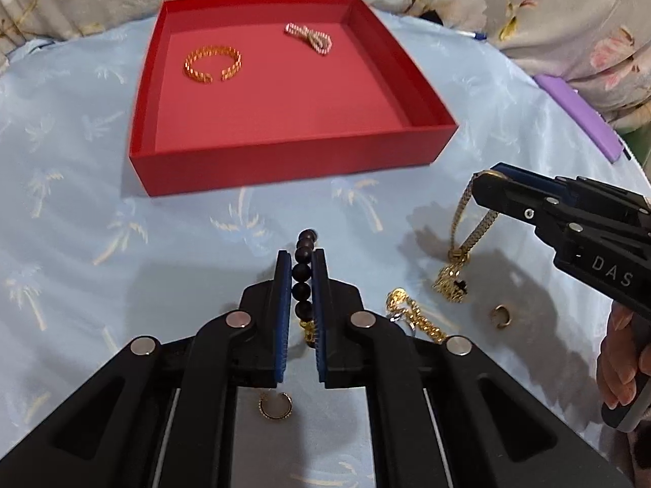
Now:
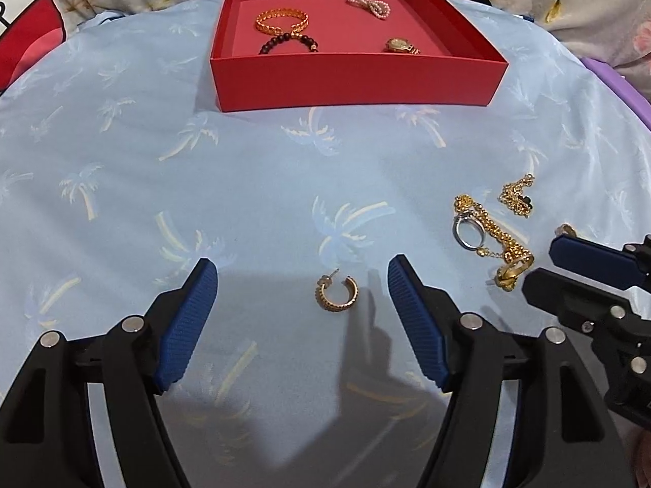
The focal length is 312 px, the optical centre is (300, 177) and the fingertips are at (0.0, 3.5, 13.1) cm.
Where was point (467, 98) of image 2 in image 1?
[409, 160]
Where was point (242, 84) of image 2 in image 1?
[167, 173]
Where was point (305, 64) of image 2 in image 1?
[233, 153]
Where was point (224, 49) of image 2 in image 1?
[145, 135]
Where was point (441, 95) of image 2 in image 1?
[382, 161]
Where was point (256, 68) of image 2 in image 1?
[181, 159]
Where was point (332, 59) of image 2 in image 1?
[262, 147]
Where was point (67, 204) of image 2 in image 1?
[17, 309]
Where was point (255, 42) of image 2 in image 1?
[183, 92]
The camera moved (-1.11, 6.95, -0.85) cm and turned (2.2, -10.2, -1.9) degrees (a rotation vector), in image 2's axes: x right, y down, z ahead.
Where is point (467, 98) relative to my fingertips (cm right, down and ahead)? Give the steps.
In image 1: (409, 160)
Lens distortion: too large to triangulate
Depth ≈ 23.9 cm
Right of the camera ≈ 14.6 cm
Down from the camera ≈ -7.0 cm
From the fingertips = (right, down, depth) - fingertips = (14.6, -7.0, 23.9) - (0.0, 3.5, 13.1) = (14.6, -10.5, 10.8) cm
Between the fingers? no
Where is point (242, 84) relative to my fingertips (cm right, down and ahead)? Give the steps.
In image 1: (167, 173)
Lens distortion: small
With the camera's turn undone = (167, 173) rotated by (-2.2, 10.2, 1.9) degrees = (229, 182)
Disparity in y = 182 - 84 = 98 px
Pixels from centre = 182 - 177 = 5 px
Depth = (focal length × move down - pixels from centre × move ahead) / disparity = (312 × 6.95 - 5 × (-0.85)) / 98 = (2168.4 - (-4.25)) / 98 = 2172.65 / 98 = 22.2 cm
Right of the camera ≈ -4.3 cm
Down from the camera ≈ -6.9 cm
From the fingertips = (right, down, depth) - fingertips = (-4.3, -6.9, 22.2) - (0.0, 3.5, 13.1) = (-4.3, -10.4, 9.1) cm
Between the fingers? no
